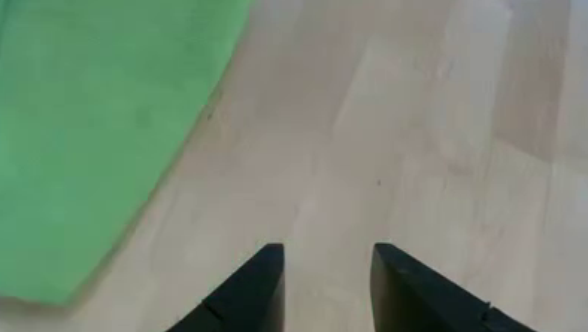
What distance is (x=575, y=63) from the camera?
37.1 centimetres

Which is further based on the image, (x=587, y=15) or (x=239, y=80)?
(x=587, y=15)

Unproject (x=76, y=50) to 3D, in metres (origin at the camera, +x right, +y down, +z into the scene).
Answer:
(-0.119, -0.063, 0.263)

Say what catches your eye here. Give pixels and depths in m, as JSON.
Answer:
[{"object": "green towel", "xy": [26, 123], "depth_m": 0.237}]

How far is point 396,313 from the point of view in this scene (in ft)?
0.280

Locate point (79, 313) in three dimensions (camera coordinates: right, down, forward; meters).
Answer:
(-0.093, 0.064, 0.203)

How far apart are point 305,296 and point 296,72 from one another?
0.135 meters

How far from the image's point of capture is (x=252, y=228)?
9.53 inches

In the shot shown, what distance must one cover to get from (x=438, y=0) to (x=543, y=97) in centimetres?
10.3

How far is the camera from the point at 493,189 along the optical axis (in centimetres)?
29.3

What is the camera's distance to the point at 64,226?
0.218 m

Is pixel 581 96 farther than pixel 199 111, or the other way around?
pixel 581 96

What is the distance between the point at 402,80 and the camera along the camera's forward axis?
315 mm

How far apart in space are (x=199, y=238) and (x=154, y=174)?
40 mm

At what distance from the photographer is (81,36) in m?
0.268

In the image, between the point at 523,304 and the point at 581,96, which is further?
the point at 581,96

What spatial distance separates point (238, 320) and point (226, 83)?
22.4 centimetres

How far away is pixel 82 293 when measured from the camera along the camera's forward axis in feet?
0.680
